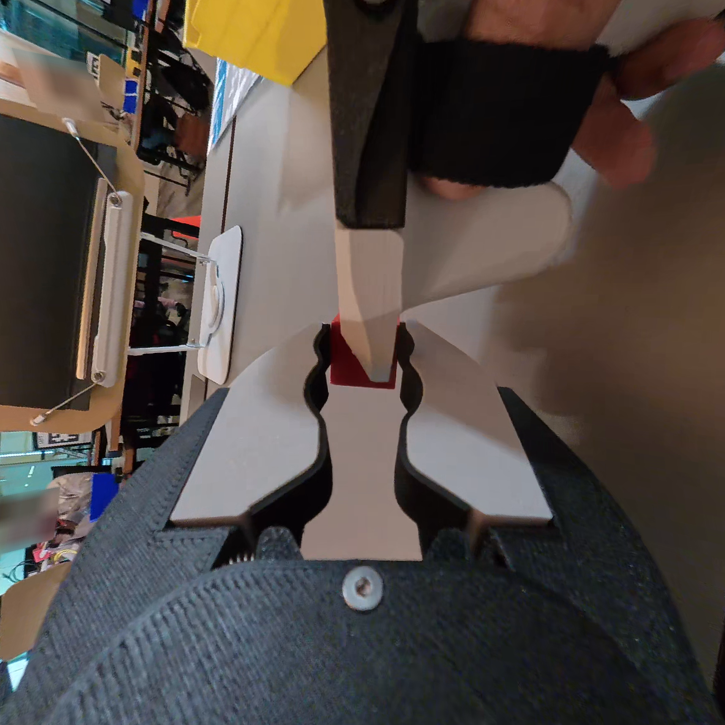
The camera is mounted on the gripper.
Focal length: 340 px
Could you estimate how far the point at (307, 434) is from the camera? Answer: ~8.1 cm
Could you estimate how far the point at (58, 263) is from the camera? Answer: ~36.2 cm
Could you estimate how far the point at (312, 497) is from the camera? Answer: ~7.4 cm
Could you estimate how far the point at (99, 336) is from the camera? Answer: ~37.3 cm
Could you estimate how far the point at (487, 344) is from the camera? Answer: ~16.7 cm
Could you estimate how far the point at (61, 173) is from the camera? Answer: ~35.1 cm
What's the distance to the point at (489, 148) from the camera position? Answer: ~6.6 cm
